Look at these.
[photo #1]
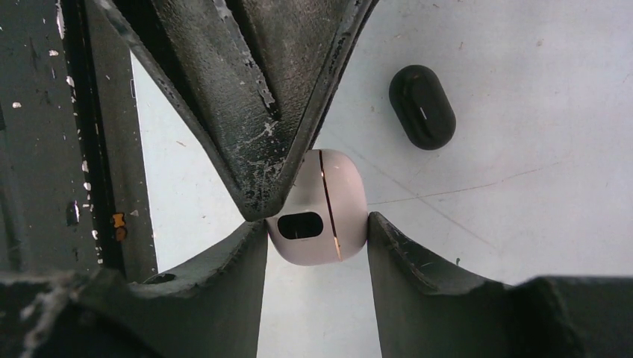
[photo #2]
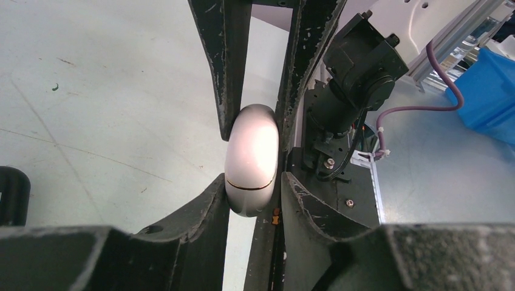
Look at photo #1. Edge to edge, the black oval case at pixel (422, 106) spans 38 millimeters.
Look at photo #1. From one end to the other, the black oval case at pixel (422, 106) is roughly 65 millimeters.
